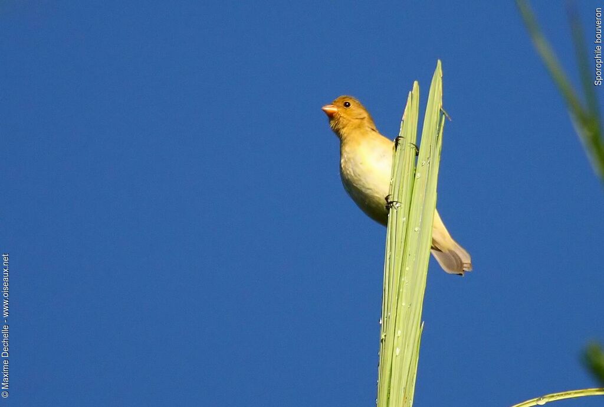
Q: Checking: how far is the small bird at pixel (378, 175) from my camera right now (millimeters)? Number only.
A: 484
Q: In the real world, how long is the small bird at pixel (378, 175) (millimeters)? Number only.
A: 102
